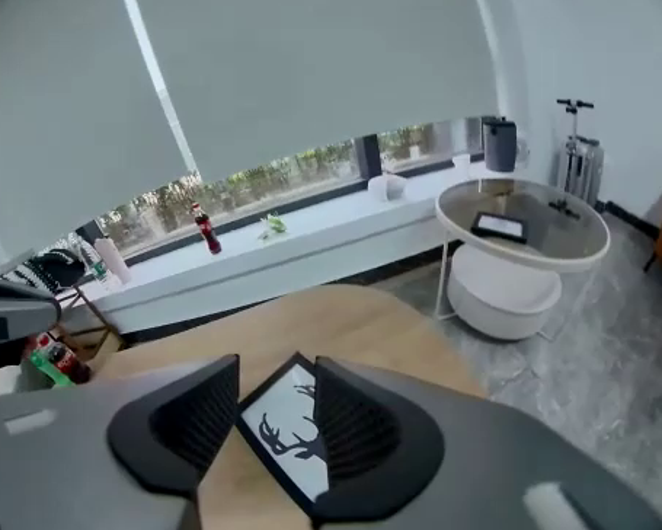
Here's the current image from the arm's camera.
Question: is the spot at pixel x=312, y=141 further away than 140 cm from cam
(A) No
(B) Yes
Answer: A

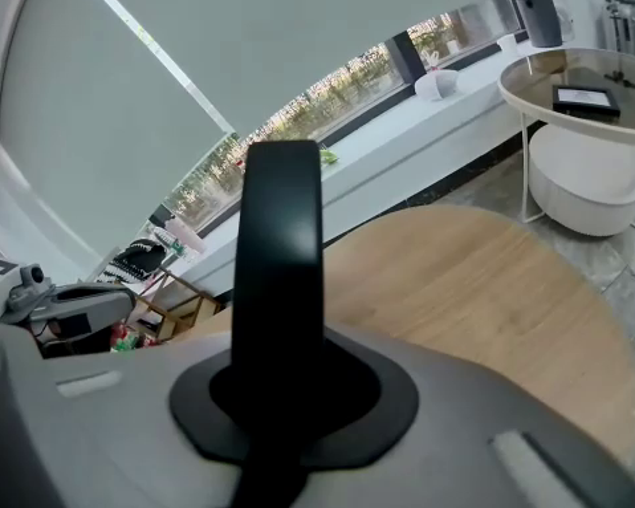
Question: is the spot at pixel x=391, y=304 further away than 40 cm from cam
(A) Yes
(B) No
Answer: B

